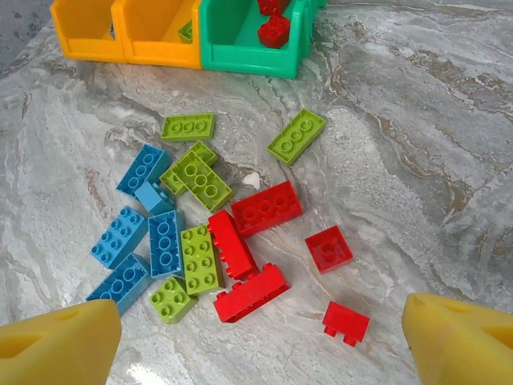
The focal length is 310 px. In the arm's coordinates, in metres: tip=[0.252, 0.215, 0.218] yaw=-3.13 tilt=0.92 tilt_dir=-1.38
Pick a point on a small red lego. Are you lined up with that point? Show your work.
Small red lego: pixel (342, 320)
Going straight down, the gripper lands at: (316, 334)
Error right in the picture ≈ 0.023 m
Error up in the picture ≈ 0.009 m
Picture right, in the arm's axes = (cos(yaw), sin(yaw)) = (cos(-3.13), sin(-3.13)) = (-1.000, -0.012)
Picture up, in the arm's axes = (-sin(yaw), cos(yaw)) = (0.012, -1.000)
Move = error right · picture right + error up · picture up = 0.023 · (-1.000, -0.012) + 0.009 · (0.012, -1.000) = (-0.023, -0.009) m
New position = tip + move = (0.252, 0.215) + (-0.023, -0.009) = (0.229, 0.206) m
Length of the move = √((-0.023)² + (-0.009)²) = 0.025 m
Lined up (within 0.02 m)? 0.025 ≥ 0.02, so no
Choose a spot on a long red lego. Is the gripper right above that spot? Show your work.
Long red lego: pixel (264, 286)
Going straight down, the gripper lands at: (316, 334)
Error right in the picture ≈ -0.037 m
Error up in the picture ≈ 0.036 m
Picture right, in the arm's axes = (cos(yaw), sin(yaw)) = (cos(-3.13), sin(-3.13)) = (-1.000, -0.012)
Picture up, in the arm's axes = (-sin(yaw), cos(yaw)) = (0.012, -1.000)
Move = error right · picture right + error up · picture up = -0.037 · (-1.000, -0.012) + 0.036 · (0.012, -1.000) = (0.037, -0.036) m
New position = tip + move = (0.252, 0.215) + (0.037, -0.036) = (0.289, 0.179) m
Length of the move = √(0.037² + (-0.036)²) = 0.052 m
Lined up (within 0.02 m)? 0.052 ≥ 0.02, so no
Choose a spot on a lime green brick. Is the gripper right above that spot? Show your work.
Lime green brick: pixel (305, 127)
Going straight down, the gripper lands at: (316, 334)
Error right in the picture ≈ 0.009 m, ignoring height (the point only appears left of the landing spot because of the viewpoint)
Error up in the picture ≈ 0.206 m
Picture right, in the arm's axes = (cos(yaw), sin(yaw)) = (cos(-3.13), sin(-3.13)) = (-1.000, -0.012)
Picture up, in the arm's axes = (-sin(yaw), cos(yaw)) = (0.012, -1.000)
Move = error right · picture right + error up · picture up = 0.009 · (-1.000, -0.012) + 0.206 · (0.012, -1.000) = (-0.007, -0.206) m
New position = tip + move = (0.252, 0.215) + (-0.007, -0.206) = (0.245, 0.009) m
Length of the move = √((-0.007)² + (-0.206)²) = 0.206 m
Lined up (within 0.02 m)? 0.206 ≥ 0.02, so no
